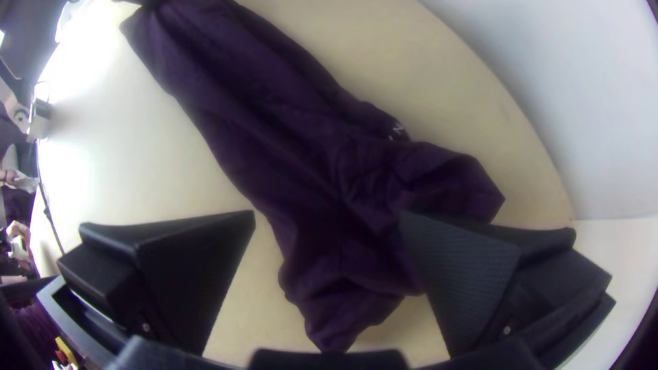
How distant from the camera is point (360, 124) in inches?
9.15

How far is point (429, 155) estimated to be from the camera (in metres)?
0.196

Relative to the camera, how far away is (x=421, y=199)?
7.67 inches

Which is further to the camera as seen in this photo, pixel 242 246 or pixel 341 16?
pixel 341 16

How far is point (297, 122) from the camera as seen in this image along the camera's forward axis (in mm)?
223

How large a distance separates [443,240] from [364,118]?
178 mm

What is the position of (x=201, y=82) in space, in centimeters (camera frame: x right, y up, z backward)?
(-14.1, 8.2, -22.3)

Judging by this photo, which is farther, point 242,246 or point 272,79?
point 272,79

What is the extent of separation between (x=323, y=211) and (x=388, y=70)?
18.7cm

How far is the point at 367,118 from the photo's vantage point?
0.233 m

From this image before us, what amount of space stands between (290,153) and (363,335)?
0.745 feet

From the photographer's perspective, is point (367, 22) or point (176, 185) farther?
point (367, 22)

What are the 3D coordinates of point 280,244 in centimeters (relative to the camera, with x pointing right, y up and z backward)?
(-4.9, -8.7, -22.1)

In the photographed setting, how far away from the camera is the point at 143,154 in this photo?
23.0 centimetres

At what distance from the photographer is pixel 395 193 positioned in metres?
0.200

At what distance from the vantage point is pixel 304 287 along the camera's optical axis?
0.182 meters

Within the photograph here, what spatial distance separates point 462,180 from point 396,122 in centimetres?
9.1

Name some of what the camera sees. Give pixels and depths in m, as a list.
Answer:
- crumpled t-shirt [329, 164]: 0.208 m
